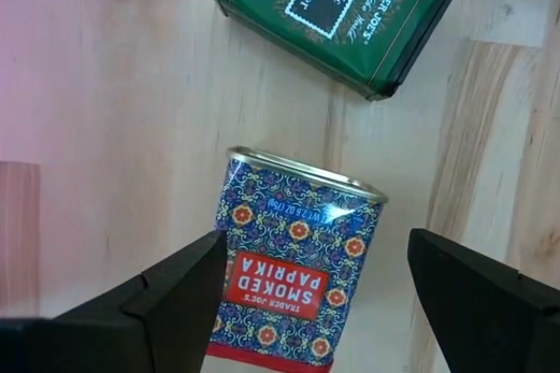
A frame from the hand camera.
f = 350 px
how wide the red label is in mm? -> 19 millimetres.
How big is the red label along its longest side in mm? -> 33 millimetres.
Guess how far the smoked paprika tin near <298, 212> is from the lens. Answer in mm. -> 119 millimetres.
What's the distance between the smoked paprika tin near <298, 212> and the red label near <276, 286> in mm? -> 28 millimetres.
